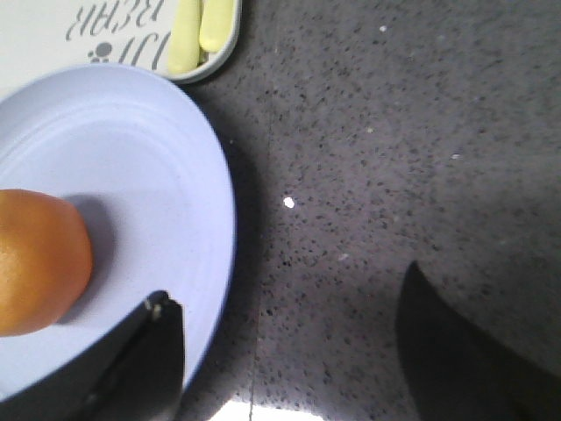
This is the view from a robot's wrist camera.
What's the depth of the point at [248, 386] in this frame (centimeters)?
20.2

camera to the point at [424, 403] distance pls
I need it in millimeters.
101

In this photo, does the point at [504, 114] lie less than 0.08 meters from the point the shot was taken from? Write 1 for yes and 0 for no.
0

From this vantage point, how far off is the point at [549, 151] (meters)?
0.194

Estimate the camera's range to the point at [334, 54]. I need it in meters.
0.245

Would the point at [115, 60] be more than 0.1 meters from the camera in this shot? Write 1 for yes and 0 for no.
1

